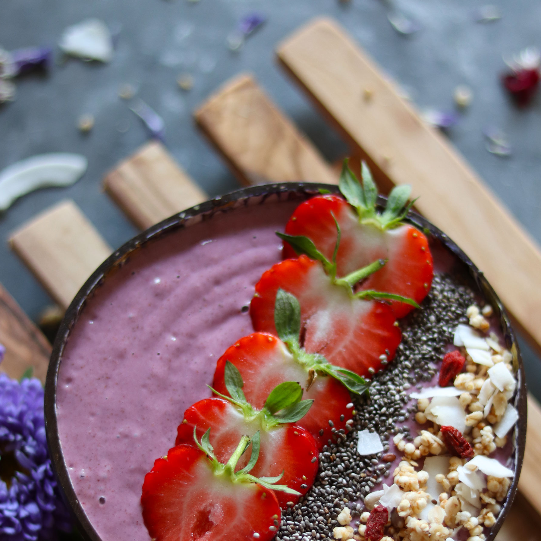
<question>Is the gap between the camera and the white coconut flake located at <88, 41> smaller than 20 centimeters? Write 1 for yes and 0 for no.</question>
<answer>0</answer>
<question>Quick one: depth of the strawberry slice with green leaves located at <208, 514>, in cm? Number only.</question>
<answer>30.7</answer>
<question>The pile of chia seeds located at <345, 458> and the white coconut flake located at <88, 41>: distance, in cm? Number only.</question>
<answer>20.8</answer>
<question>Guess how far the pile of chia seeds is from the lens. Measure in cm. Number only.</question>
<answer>31.6</answer>
